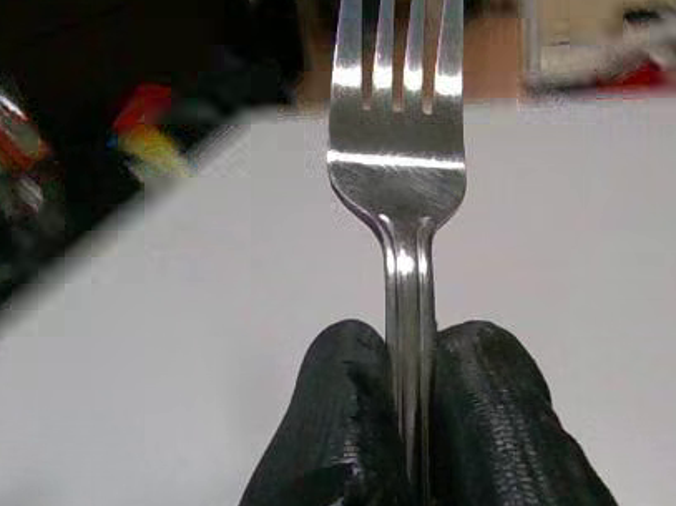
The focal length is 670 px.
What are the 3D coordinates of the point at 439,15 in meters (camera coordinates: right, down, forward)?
(0.019, -0.045, 0.131)

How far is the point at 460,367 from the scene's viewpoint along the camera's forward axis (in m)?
0.080

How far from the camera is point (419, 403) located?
0.088 meters

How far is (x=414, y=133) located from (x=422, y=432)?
0.057 metres

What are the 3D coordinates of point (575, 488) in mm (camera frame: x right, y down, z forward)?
(22, 22, 60)

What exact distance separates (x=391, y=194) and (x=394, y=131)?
1.4 centimetres

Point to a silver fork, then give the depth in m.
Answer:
(399, 163), 0.118 m

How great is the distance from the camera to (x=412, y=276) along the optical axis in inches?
4.06

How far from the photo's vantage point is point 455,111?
123mm

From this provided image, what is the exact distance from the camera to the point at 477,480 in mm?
64

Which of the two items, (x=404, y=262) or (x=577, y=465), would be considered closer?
(x=577, y=465)

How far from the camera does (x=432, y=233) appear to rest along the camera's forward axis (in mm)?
109

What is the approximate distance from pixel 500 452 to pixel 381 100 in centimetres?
7.7

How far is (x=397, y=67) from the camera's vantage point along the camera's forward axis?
0.418 feet

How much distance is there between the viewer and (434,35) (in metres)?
0.130
